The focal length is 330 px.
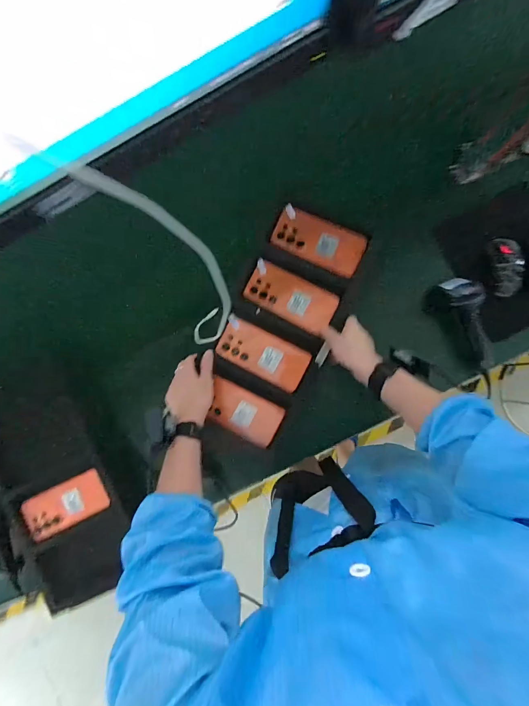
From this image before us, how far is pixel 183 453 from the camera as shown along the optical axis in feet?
1.569

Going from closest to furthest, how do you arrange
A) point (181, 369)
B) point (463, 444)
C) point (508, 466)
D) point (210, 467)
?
point (508, 466) < point (463, 444) < point (181, 369) < point (210, 467)

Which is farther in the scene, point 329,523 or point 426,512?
point 329,523

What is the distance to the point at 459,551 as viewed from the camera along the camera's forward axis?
289mm

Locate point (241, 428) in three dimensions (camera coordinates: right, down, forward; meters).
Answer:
(-0.043, 0.143, 0.613)

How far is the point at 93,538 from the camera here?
69.5 centimetres

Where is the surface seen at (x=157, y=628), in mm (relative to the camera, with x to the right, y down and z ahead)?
(-93, 241, 284)

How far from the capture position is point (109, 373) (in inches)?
25.98

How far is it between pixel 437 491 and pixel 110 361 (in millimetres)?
600

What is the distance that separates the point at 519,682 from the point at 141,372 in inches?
26.25

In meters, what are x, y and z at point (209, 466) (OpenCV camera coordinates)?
(-0.111, 0.230, 0.656)

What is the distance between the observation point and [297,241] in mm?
605

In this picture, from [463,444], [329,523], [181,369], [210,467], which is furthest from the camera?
[210,467]

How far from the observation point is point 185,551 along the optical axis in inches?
14.34

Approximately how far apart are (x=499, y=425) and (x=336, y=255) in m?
0.386

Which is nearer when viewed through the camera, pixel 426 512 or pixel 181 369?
pixel 426 512

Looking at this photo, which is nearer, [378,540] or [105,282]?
[378,540]

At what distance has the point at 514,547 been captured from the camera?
10.26 inches

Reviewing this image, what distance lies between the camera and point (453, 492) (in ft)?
1.240

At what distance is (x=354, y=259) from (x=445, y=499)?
41.5 centimetres

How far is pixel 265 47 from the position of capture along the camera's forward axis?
0.215 meters

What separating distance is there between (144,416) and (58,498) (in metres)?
0.215

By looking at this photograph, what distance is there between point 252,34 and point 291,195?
417mm
